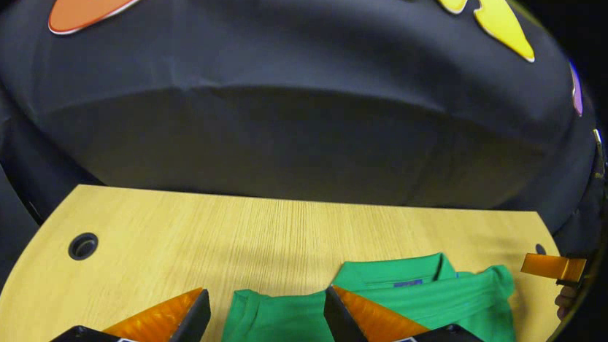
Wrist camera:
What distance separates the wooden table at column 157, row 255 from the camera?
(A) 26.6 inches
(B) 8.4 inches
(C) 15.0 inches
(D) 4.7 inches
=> B
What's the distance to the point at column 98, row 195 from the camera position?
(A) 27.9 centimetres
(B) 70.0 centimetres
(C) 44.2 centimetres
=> A
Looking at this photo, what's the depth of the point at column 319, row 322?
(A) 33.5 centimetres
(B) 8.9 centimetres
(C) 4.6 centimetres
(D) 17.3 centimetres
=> D
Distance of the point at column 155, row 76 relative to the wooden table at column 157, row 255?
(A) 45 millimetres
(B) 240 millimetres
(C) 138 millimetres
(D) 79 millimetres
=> B
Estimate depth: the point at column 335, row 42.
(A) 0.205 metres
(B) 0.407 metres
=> A
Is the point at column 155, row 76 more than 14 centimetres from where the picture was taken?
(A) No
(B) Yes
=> B
